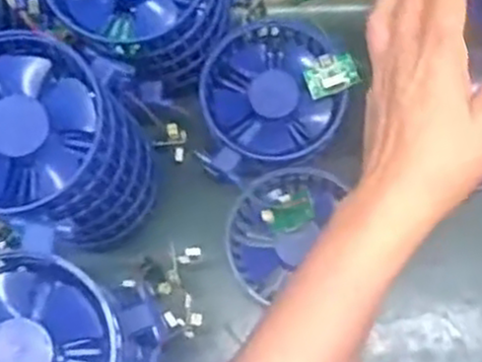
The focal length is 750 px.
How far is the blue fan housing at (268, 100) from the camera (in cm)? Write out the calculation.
Opposite edges: (271, 17), (271, 169)
Real size ~ 9.8 cm
Size in pixels = 169 - 17 = 152 px
Depth = focal length * real size / size in pixels = 750 * 9.8 / 152 = 48.4 cm
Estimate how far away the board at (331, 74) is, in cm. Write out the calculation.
Opposite edges: (305, 85), (356, 65)
Real size ~ 3.4 cm
Size in pixels = sqrt((356 - 305)**2 + (85 - 65)**2) = 55 px
Depth = focal length * real size / size in pixels = 750 * 3.4 / 55 = 46.4 cm
